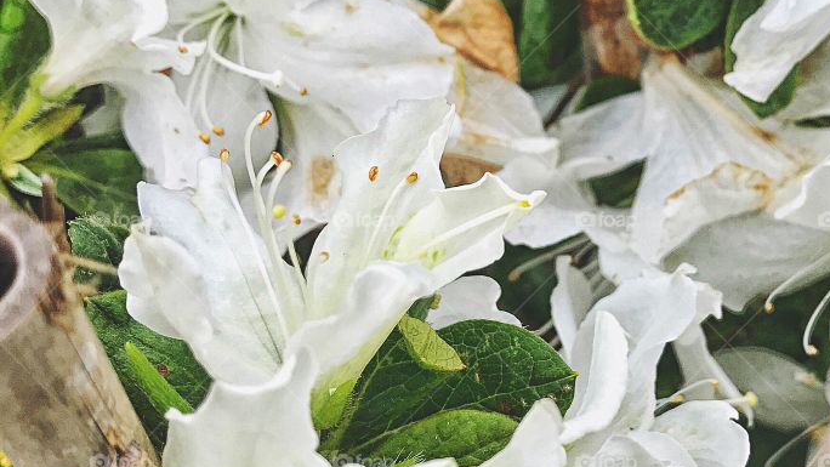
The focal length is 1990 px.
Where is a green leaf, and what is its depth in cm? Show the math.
Pixel: (475, 387)
Endpoints: (353, 408), (561, 356)
Span in the image = sqrt((561 - 353)**2 + (408 - 356)**2) = 214 px
True span ~ 3.5 cm
Distance = focal length * true span / span in the image = 1990 * 3.5 / 214 = 32.5 cm
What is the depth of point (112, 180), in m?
0.389
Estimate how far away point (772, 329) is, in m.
0.441
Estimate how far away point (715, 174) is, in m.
0.400
